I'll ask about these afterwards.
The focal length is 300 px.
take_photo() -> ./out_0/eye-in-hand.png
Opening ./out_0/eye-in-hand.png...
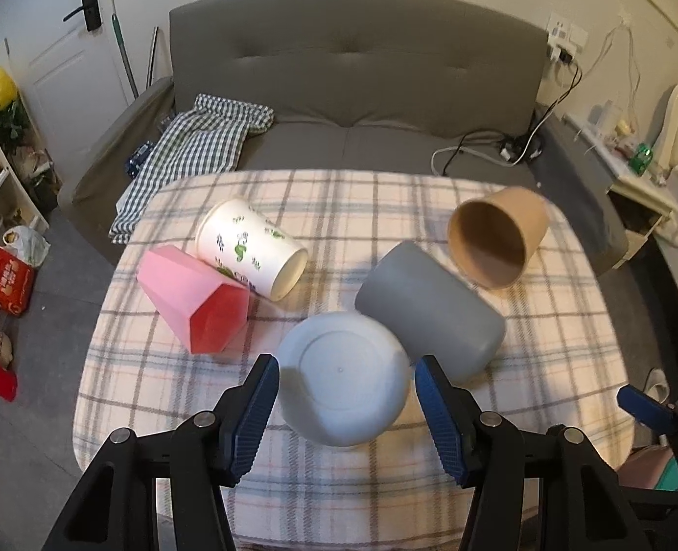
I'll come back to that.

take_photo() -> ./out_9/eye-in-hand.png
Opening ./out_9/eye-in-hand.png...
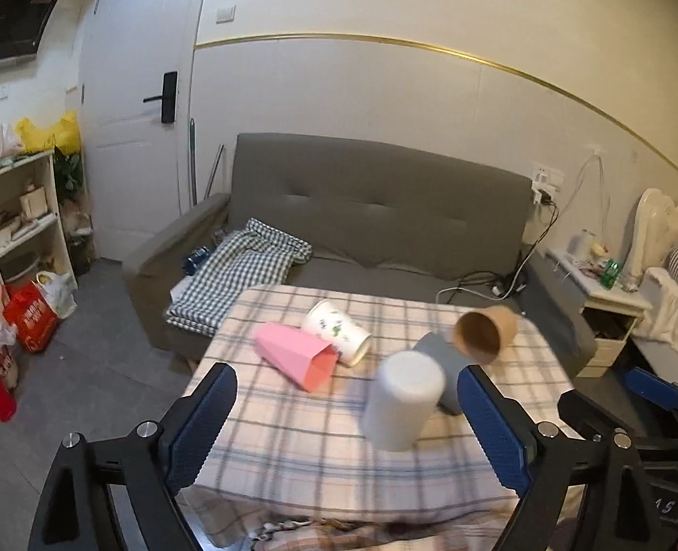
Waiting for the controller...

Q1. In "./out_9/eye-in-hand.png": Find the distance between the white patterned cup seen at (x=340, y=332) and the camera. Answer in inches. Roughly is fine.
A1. 15

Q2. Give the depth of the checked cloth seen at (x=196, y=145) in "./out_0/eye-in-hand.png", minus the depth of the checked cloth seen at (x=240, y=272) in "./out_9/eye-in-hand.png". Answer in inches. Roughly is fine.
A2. -9

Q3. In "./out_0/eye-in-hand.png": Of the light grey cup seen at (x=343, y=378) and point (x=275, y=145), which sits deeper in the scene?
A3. point (x=275, y=145)

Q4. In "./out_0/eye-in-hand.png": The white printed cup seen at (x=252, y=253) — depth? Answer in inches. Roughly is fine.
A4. 9

